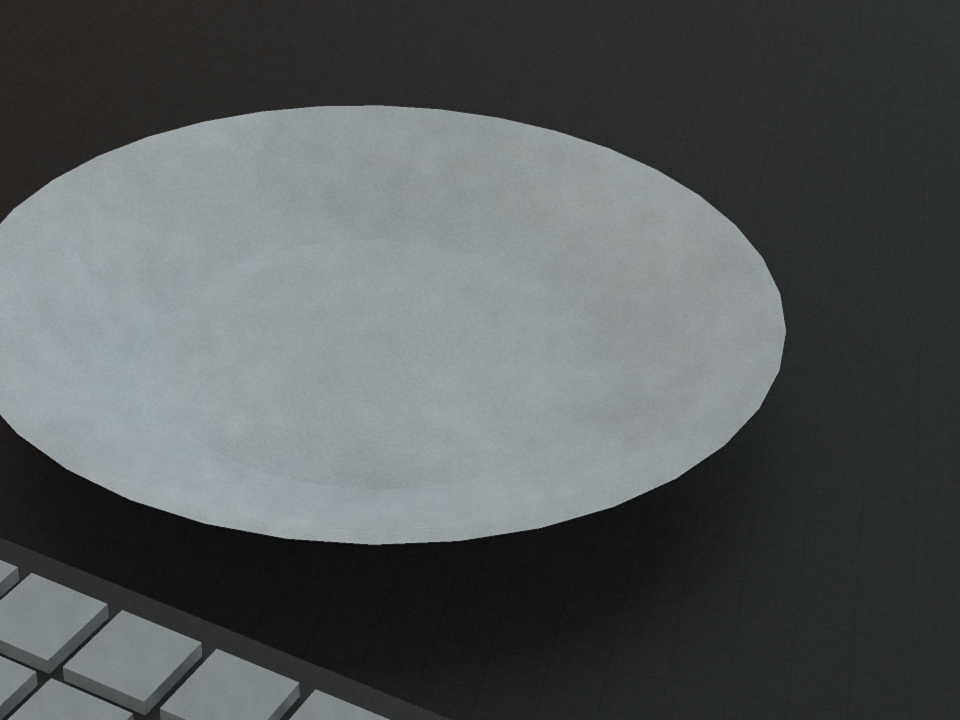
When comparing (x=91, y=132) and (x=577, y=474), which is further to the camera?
(x=91, y=132)

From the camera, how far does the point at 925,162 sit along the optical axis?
503 millimetres

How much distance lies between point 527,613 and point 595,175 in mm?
141

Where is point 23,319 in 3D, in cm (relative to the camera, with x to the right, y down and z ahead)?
(-9.5, -0.8, 38.8)

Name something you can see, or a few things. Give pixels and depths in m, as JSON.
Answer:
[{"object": "plate", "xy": [379, 324], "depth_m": 0.416}]

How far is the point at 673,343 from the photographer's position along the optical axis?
0.401 m

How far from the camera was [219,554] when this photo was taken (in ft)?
1.160

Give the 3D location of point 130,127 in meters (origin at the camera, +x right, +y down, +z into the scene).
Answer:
(-0.093, -0.062, 0.499)

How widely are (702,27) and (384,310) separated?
0.198 m

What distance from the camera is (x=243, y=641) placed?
1.028 feet

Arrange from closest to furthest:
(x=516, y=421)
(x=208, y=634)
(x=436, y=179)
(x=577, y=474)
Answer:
1. (x=208, y=634)
2. (x=577, y=474)
3. (x=516, y=421)
4. (x=436, y=179)

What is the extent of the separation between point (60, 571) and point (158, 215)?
0.129 m

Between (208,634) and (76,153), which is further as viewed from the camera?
(76,153)

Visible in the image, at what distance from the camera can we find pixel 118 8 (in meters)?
0.563

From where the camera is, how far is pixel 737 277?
41.0 cm

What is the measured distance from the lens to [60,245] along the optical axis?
1.358ft

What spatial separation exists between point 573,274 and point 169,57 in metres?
0.166

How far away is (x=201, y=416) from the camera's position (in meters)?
0.383
